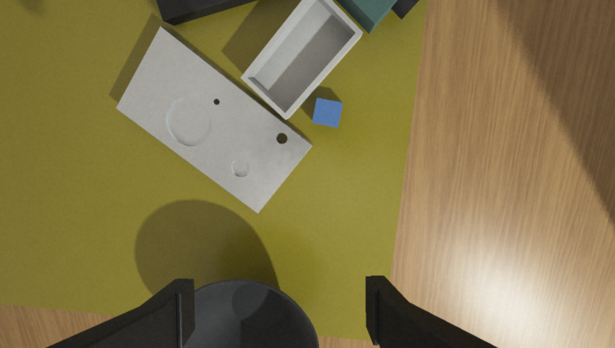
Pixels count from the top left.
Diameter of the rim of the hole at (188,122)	0.040 m
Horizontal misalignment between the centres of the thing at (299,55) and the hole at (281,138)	0.064 m
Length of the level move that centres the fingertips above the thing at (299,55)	0.116 m
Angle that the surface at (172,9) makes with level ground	0 degrees
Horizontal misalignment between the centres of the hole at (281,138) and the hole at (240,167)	0.045 m
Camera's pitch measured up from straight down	16 degrees
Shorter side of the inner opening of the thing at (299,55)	0.039 m
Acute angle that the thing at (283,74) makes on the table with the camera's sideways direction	47 degrees
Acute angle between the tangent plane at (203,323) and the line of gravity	38 degrees
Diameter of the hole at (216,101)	0.005 m
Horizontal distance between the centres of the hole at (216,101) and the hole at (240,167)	0.057 m
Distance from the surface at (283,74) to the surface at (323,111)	0.044 m
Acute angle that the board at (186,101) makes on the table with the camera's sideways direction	38 degrees
